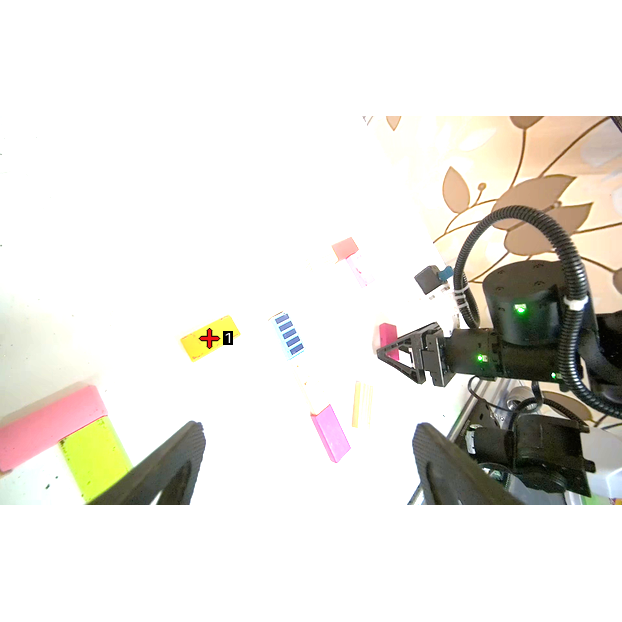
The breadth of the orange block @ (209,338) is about 2.8 centimetres.
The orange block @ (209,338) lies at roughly 24.7 centimetres from the camera.
